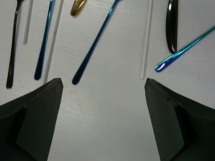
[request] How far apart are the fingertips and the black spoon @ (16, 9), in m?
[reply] Roughly 0.243m
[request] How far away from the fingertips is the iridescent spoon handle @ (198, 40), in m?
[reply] Roughly 0.190m
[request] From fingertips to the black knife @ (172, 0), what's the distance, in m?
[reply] Roughly 0.191m
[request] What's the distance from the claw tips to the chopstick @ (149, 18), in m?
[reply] Roughly 0.166m
